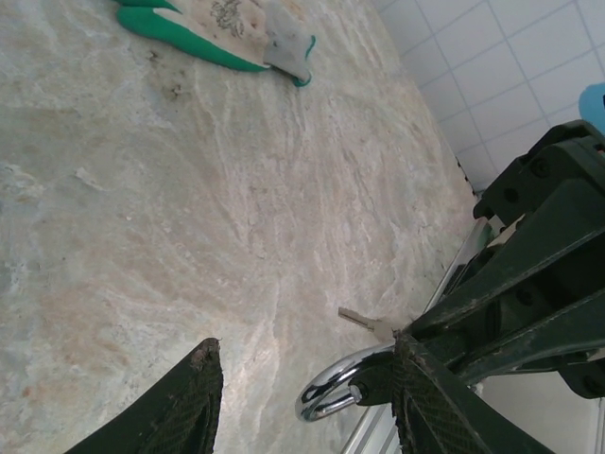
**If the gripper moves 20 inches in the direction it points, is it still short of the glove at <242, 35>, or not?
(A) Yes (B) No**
B

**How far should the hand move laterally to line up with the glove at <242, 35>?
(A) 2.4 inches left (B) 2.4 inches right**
A

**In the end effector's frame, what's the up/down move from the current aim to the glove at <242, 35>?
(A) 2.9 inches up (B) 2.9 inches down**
A

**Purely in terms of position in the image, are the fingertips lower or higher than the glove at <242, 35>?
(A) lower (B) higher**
A

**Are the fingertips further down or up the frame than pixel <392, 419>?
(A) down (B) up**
B

